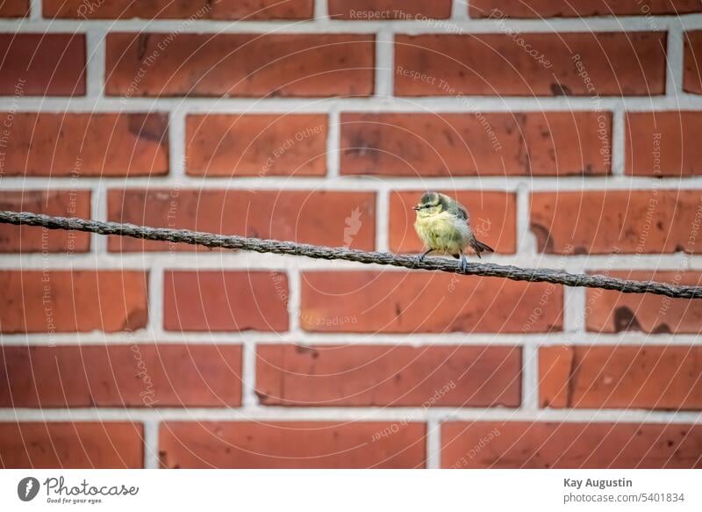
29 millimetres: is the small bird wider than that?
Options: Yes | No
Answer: Yes
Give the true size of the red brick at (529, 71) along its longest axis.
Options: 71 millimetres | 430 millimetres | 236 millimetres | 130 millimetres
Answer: 236 millimetres
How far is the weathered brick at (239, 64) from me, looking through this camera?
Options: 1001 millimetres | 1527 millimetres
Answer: 1001 millimetres
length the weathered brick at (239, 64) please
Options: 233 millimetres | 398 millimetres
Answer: 233 millimetres
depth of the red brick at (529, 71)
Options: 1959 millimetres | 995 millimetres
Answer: 995 millimetres
